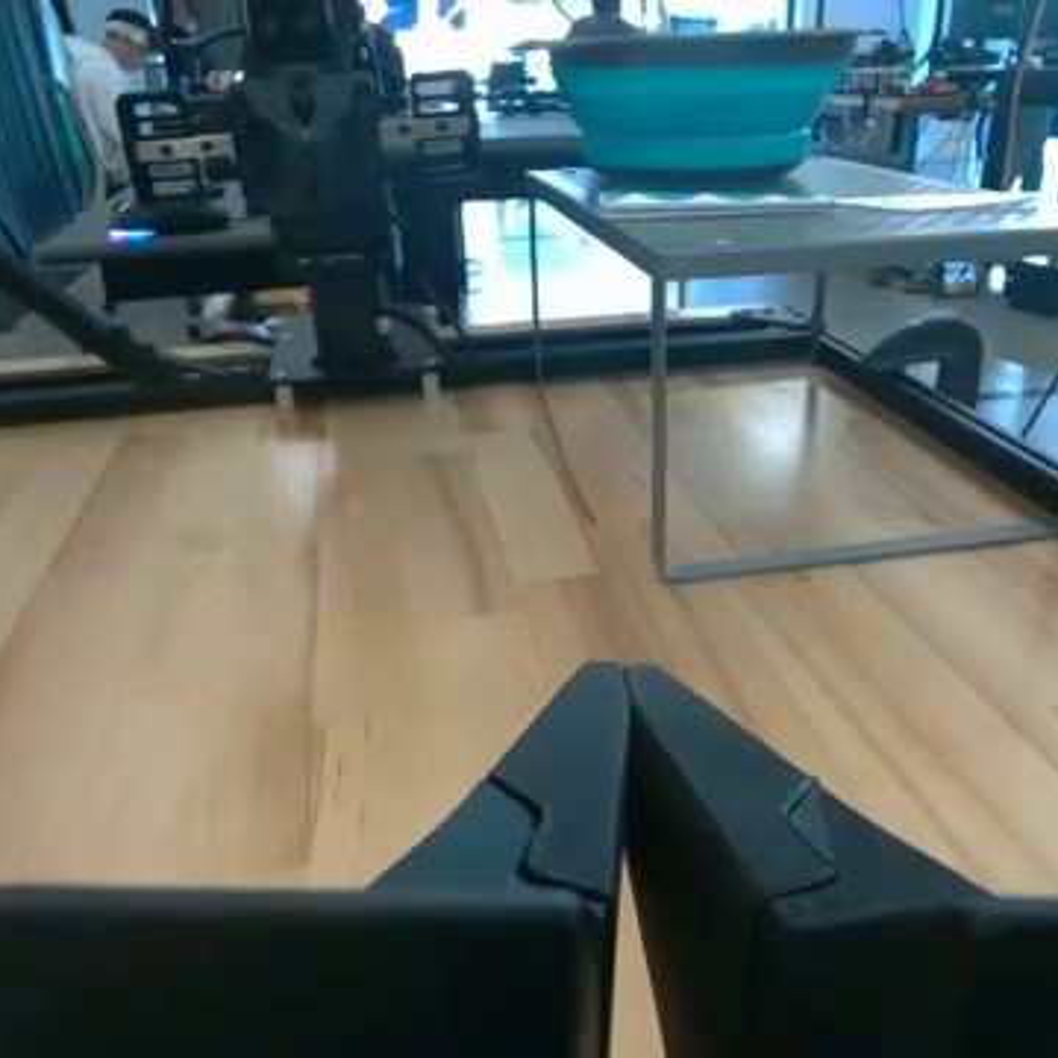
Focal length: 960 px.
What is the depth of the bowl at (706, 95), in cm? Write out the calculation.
Actual size ≈ 14.3 cm
Edges: (569, 107), (825, 100)
Size in pixels = √((825 - 569)² + (107 - 100)²) = 256 px
Depth = focal length · actual size / size in pixels = 960 · 14.3 / 256 = 53.6 cm
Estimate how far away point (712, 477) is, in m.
0.563
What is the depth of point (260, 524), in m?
0.521
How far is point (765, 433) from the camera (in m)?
0.624
